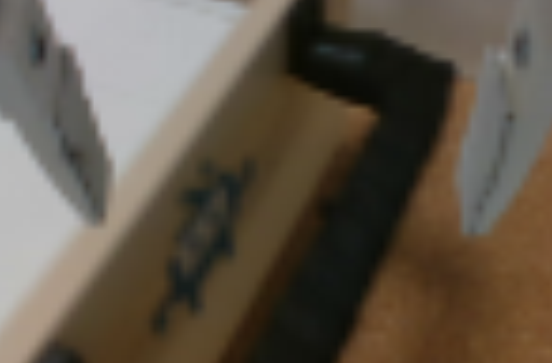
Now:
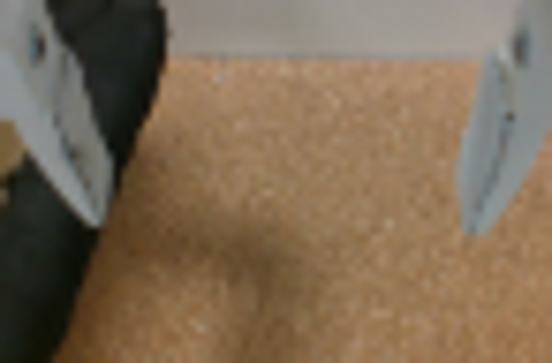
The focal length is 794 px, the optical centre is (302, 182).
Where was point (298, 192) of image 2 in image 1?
[493, 222]
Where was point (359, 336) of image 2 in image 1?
out of view
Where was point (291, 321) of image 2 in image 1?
[468, 338]
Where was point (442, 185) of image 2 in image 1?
out of view
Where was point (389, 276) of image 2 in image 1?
out of view
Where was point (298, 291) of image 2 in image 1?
[479, 313]
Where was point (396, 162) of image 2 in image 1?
out of view
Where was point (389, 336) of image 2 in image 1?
out of view
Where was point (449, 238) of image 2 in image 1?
out of view
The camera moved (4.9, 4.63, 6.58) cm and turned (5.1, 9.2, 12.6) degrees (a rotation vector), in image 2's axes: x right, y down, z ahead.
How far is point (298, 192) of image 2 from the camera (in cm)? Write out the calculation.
In image 1: (493, 222)
Lens distortion: small
Corrected for the turn = (493, 222) rotated by (-5.1, -9.2, -12.6) degrees = (375, 263)
Parallax in x = 375 - 298 = 77 px
Pixels from centre = 375 - 302 = 73 px
Depth = (focal length · move right - pixels from centre · move ahead) / parallax = (794 · 4.9 - 73 · 6.58) / 77 = (3890.6 - 480.34) / 77 = 3410.26 / 77 = 44.3 cm
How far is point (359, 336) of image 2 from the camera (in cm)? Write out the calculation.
In image 1: out of view, so can't triangulate
Depth by eye ≈ 37.9 cm
